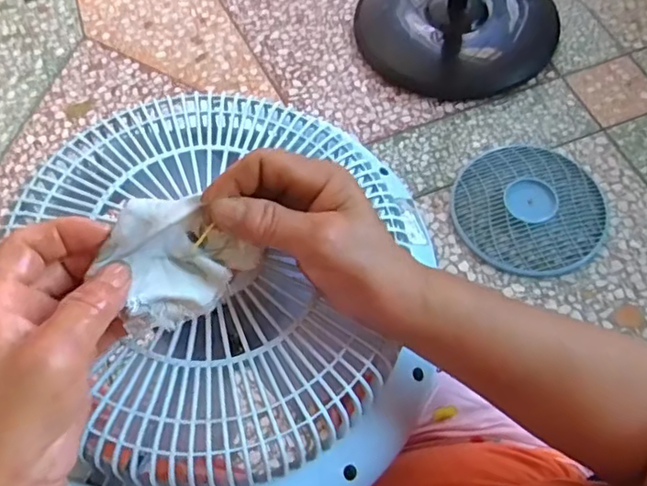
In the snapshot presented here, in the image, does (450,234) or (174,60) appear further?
(174,60)

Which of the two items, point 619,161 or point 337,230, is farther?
point 619,161

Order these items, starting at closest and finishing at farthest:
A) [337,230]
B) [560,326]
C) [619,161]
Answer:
[337,230]
[560,326]
[619,161]

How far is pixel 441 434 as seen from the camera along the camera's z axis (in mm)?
459

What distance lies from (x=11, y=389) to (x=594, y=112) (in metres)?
1.096

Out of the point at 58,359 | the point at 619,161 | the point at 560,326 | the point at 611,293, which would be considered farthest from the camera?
the point at 619,161

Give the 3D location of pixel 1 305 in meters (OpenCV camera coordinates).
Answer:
(-0.144, 0.028, 0.259)

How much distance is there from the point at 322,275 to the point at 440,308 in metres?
0.070

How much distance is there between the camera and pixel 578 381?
0.340m

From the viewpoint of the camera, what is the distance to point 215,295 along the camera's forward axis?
312 mm

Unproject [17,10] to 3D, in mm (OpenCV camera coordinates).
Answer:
(-720, -549, 1356)

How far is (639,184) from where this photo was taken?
984 mm

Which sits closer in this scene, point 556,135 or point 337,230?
point 337,230

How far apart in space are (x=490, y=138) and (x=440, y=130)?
9.4 cm

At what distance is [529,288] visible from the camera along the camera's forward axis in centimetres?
92.5

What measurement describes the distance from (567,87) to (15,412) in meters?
1.118

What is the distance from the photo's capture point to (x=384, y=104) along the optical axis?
1.133 meters

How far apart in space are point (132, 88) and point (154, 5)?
24.6cm

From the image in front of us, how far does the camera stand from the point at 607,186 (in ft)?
3.245

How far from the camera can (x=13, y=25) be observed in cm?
133.1

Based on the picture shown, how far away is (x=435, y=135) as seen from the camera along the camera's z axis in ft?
3.577

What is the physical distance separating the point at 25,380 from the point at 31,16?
53.76 inches

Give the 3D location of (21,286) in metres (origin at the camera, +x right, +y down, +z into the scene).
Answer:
(-0.142, 0.020, 0.272)
